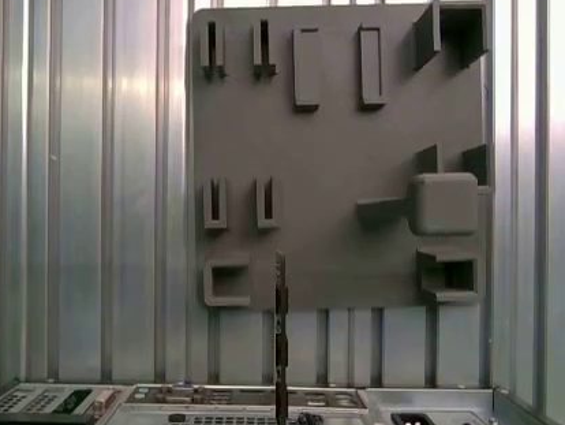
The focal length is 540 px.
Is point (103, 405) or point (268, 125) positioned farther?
point (268, 125)

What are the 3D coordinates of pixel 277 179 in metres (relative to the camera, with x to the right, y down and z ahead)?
(-0.004, -0.023, 0.388)

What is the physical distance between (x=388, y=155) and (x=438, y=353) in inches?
5.81

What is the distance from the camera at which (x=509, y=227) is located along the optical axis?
1.317 ft

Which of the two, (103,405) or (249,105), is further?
(249,105)

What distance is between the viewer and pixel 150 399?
0.343 m

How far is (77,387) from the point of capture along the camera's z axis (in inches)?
14.39

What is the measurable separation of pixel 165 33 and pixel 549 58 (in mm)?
281

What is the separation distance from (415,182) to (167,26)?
234 mm

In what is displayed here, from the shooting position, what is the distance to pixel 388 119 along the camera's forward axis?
0.394 metres

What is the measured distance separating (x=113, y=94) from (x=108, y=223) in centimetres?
9.4

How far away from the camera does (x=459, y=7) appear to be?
1.186 feet

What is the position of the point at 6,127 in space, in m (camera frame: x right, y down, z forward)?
(-0.203, -0.062, 0.385)

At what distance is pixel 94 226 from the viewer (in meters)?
0.387

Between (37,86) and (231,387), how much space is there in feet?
0.851

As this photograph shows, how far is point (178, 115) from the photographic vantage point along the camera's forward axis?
1.285 ft

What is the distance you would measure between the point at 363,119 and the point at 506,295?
0.165m

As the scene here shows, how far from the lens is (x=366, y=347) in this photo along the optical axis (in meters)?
0.394

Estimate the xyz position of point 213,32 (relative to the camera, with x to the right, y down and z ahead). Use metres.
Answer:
(-0.048, -0.125, 0.375)

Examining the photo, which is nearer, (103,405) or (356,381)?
(103,405)

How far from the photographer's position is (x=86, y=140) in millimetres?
388
